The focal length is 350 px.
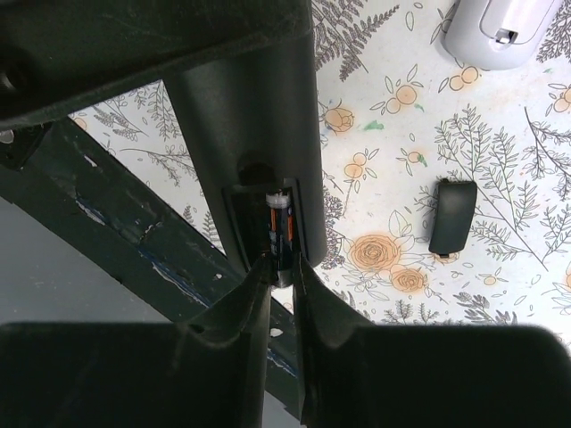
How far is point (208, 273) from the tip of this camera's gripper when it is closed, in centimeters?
20.3

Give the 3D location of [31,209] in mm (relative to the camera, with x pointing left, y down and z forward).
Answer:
(239, -7, 326)

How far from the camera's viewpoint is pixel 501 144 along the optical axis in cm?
22.4

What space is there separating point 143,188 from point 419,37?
23.1 cm

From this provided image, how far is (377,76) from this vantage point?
0.701 ft

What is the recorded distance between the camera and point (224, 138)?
4.35 inches

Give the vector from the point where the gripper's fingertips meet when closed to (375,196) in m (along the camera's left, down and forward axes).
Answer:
(-0.068, -0.035, 0.111)

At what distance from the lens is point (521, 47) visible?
0.575 feet

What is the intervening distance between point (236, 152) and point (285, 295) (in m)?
0.241

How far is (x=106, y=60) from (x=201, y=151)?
0.040 metres

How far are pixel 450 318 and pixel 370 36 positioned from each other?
24.9 centimetres

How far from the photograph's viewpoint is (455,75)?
0.206 metres

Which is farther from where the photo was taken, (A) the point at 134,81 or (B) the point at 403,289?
(B) the point at 403,289

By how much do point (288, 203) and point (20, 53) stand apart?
86 mm

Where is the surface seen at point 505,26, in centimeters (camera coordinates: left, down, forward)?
(-10.7, -9.4, 17.0)

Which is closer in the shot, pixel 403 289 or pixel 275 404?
pixel 403 289

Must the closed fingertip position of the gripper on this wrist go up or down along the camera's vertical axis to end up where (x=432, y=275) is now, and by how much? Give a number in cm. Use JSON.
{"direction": "down", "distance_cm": 3.0}

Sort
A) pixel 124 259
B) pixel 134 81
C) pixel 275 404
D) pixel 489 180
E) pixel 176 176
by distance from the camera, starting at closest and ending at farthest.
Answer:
1. pixel 134 81
2. pixel 489 180
3. pixel 176 176
4. pixel 124 259
5. pixel 275 404

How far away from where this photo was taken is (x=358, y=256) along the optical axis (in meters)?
0.294

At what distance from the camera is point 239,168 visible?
0.385ft

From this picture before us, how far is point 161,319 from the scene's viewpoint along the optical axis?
15.23 inches

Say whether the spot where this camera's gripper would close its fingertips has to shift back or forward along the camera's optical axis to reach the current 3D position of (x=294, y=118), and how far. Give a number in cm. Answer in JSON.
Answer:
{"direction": "back", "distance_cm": 4.0}

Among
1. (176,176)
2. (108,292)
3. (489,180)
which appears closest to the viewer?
(489,180)

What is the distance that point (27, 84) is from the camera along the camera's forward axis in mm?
84

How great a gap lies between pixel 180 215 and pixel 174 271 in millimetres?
71

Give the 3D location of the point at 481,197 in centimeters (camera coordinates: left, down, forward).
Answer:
(-13.9, -1.4, 24.7)

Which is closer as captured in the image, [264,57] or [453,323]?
[264,57]
